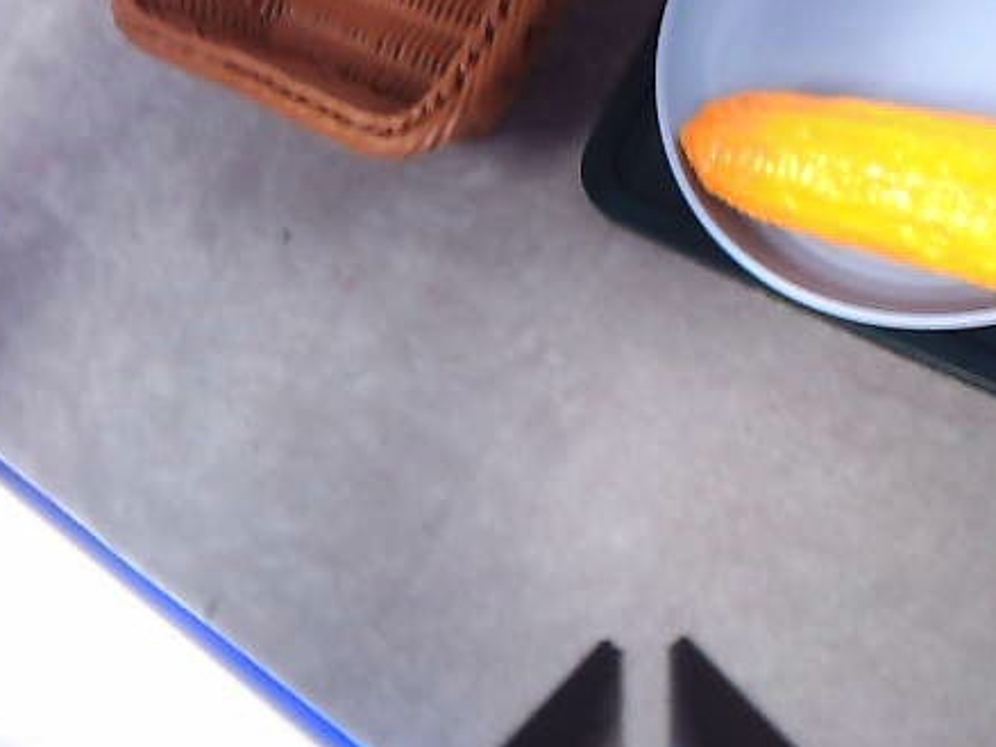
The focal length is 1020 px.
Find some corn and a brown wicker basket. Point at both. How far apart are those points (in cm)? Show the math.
Corn: at (988, 200), depth ~ 28.7 cm
Brown wicker basket: at (377, 7), depth ~ 43.1 cm
Offset in the image plane ~ 23.6 cm
Depth offset = 43.1 - 28.7 = 14.4 cm
Total distance = sqrt(offset in the image plane**2 + depth offset**2) = sqrt(23.6**2 + 14.4**2) = 27.6 cm
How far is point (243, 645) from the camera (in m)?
0.403
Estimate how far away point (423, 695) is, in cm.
37.0
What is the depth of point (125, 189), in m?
0.485
